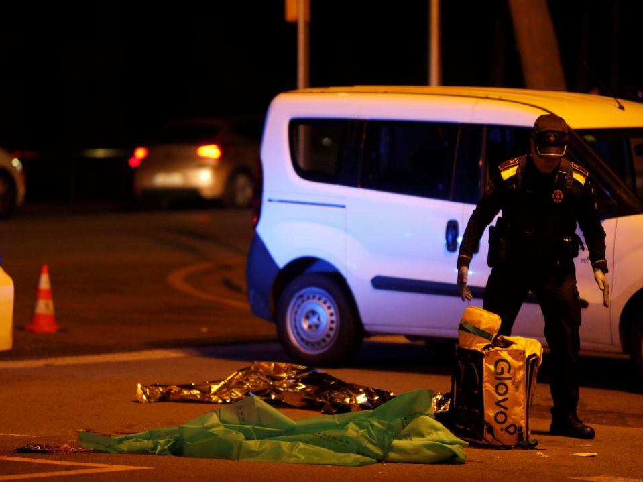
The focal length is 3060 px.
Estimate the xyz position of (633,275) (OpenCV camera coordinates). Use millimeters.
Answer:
(1993, 222, 19536)

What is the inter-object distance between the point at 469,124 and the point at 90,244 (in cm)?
1754

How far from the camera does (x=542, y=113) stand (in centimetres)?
2021

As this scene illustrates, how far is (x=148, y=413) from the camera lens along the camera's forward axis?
1811 cm

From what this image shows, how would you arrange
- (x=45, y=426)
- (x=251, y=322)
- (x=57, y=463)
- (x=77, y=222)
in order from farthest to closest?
1. (x=77, y=222)
2. (x=251, y=322)
3. (x=45, y=426)
4. (x=57, y=463)

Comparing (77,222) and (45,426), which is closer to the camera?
(45,426)

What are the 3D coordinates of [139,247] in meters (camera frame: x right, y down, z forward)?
(-2.24, 0.08, 37.71)

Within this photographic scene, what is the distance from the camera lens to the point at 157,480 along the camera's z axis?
13717 mm

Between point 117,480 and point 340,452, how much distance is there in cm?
158

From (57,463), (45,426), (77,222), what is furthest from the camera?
(77,222)

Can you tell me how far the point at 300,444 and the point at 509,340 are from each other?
4.98 ft

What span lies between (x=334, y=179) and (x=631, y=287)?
3.30m

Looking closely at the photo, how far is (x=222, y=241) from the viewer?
39841mm

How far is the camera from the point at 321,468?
14492mm

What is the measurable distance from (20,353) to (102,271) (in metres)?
9.77

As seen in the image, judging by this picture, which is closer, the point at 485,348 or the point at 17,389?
the point at 485,348

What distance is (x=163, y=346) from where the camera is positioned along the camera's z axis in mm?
24997

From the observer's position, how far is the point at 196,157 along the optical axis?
49183 millimetres

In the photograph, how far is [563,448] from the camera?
15.8 meters

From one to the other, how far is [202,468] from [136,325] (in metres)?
12.9

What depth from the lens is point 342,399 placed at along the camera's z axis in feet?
59.4

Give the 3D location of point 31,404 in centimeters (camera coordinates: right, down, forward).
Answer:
(-178, 101, 1886)

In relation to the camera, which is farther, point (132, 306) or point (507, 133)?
point (132, 306)
